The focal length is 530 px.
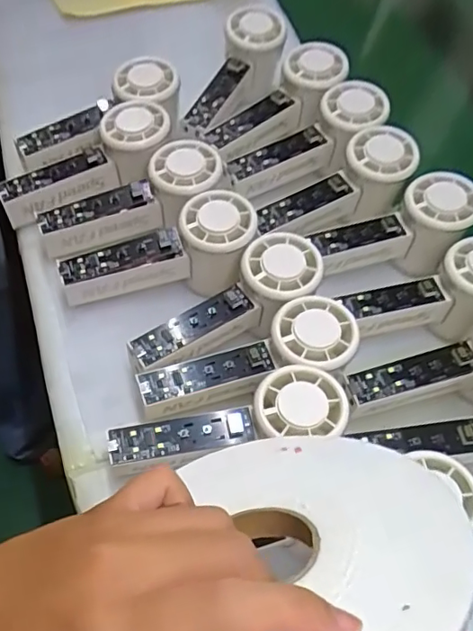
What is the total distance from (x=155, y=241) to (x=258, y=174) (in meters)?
0.14

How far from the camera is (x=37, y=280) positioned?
0.44 meters

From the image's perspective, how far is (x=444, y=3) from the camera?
1.80m

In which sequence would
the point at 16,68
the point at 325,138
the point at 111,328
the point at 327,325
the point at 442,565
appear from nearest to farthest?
the point at 442,565 < the point at 327,325 < the point at 111,328 < the point at 325,138 < the point at 16,68

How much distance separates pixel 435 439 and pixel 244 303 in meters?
0.16

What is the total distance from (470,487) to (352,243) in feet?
0.70

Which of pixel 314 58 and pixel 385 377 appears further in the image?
pixel 314 58

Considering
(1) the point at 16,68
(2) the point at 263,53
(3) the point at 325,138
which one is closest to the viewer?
(3) the point at 325,138

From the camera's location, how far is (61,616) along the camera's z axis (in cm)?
14.6

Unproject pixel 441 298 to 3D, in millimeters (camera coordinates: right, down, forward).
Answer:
(148, -4, 436)

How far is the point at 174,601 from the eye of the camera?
0.15 metres

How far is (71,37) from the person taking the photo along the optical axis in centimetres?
65.9

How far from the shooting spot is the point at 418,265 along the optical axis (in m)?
0.50

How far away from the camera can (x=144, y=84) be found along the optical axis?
50.0 cm

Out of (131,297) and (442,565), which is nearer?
(442,565)

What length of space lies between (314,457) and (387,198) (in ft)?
1.04

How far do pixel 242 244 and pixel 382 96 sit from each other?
0.22 meters

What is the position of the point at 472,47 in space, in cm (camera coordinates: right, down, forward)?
(62.8, -69.2, 182.4)

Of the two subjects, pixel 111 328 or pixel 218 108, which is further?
pixel 218 108

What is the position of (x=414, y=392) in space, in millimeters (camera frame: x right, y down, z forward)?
(123, 60, 393)

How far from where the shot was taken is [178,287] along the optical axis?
0.45m

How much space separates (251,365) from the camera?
1.206 ft

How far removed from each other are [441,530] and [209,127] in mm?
433
